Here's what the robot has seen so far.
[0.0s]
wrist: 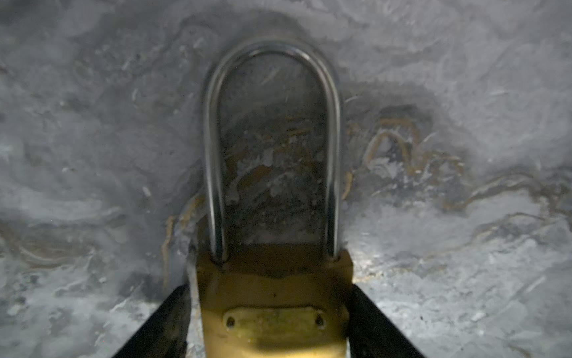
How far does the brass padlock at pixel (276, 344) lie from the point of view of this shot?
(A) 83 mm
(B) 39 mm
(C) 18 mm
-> (A)
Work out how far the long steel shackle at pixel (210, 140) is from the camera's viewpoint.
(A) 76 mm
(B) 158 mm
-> (A)
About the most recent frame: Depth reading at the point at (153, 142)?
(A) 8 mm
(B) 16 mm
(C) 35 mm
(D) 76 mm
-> (D)
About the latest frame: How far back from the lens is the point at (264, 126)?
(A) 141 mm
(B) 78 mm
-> (B)
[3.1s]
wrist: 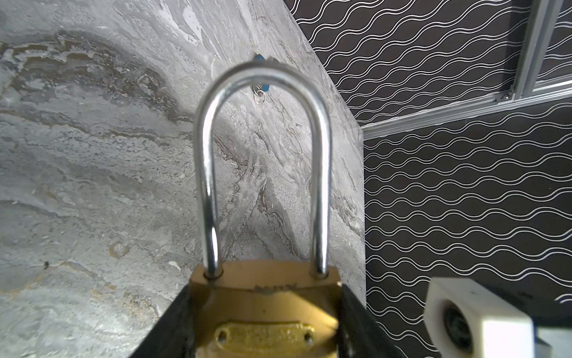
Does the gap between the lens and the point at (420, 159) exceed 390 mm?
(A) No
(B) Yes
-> (B)
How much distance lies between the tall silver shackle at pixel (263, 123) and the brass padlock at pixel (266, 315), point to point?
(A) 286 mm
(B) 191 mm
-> (A)
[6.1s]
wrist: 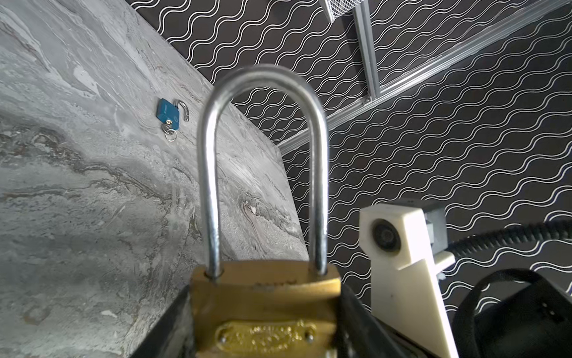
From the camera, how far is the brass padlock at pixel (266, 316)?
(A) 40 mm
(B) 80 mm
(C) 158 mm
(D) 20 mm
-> (B)
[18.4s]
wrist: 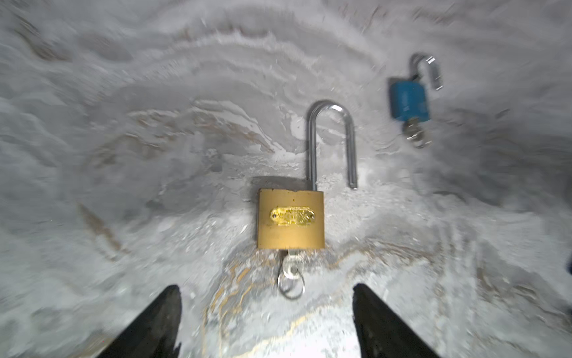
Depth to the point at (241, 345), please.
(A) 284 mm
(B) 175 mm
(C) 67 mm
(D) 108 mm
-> (B)
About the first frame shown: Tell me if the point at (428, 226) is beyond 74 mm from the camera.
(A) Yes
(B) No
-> (A)
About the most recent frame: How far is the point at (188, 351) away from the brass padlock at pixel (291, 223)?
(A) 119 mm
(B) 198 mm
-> (A)
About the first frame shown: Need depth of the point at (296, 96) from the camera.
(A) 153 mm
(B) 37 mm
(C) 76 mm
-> (C)
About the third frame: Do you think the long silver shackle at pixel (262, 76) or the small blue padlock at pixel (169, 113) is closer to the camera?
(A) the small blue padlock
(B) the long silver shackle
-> (B)
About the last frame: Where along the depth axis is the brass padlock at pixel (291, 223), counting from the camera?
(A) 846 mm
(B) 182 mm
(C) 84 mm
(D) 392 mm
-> (B)
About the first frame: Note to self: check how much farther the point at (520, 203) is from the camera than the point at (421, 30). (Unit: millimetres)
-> 20 mm
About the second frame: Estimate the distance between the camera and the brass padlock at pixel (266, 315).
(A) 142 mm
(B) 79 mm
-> (B)
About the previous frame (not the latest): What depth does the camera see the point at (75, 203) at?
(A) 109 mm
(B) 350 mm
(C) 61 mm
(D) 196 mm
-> (D)
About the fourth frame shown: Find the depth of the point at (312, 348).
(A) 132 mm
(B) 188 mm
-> (B)
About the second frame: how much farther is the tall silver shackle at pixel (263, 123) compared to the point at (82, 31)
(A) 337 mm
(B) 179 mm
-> (B)
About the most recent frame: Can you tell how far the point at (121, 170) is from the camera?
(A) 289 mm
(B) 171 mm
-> (B)
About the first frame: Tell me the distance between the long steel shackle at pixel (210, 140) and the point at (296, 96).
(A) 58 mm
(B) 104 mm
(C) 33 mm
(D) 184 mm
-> (C)
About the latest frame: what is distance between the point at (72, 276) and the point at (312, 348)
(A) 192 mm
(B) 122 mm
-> (A)
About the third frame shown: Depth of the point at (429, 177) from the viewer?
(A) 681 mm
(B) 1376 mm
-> (A)
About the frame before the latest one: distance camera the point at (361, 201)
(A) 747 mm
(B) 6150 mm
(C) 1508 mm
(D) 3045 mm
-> (A)
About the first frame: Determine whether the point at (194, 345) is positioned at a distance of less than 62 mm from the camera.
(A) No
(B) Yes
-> (A)
